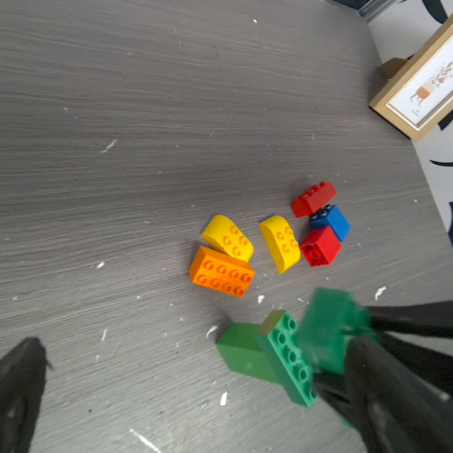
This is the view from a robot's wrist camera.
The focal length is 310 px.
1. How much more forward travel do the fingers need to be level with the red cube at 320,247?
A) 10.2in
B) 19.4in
A
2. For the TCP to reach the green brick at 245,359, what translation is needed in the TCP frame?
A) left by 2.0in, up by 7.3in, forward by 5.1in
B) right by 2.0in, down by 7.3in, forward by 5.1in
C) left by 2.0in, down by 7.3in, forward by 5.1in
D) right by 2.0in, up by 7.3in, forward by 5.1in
B
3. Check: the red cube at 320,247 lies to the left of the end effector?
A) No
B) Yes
A
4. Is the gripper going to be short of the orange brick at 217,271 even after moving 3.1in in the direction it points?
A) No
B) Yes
B
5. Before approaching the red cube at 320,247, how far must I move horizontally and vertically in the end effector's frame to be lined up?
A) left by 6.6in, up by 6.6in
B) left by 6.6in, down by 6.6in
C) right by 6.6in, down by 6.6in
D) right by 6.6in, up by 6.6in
C
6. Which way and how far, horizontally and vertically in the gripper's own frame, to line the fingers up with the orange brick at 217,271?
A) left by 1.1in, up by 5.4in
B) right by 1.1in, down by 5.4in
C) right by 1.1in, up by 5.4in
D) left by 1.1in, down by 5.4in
B
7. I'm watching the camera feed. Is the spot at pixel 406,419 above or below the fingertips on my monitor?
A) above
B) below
B
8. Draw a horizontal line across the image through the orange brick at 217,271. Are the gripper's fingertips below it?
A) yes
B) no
A
